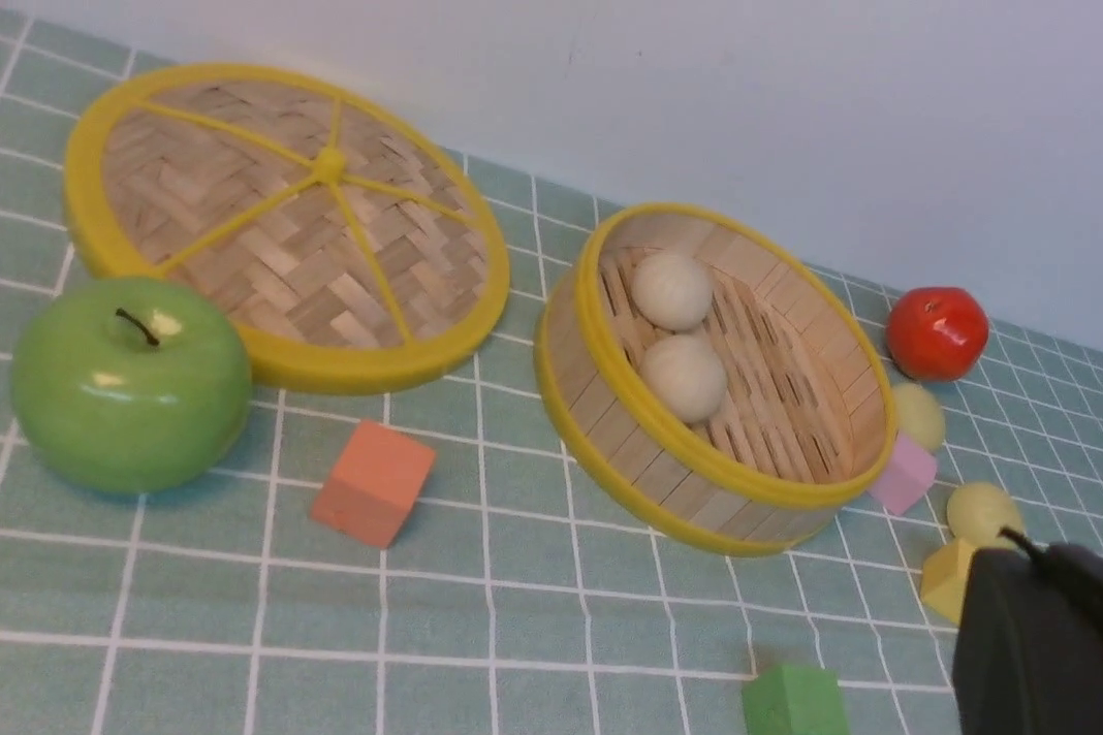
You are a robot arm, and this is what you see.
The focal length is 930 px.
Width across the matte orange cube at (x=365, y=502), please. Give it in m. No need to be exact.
0.04 m
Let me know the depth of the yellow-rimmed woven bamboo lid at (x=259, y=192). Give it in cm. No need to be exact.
46 cm
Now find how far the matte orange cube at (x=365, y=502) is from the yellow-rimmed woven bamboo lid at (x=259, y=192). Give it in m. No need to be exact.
0.17 m
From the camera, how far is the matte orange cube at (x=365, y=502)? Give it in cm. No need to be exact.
39 cm
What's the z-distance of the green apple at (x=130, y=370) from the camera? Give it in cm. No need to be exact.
33 cm
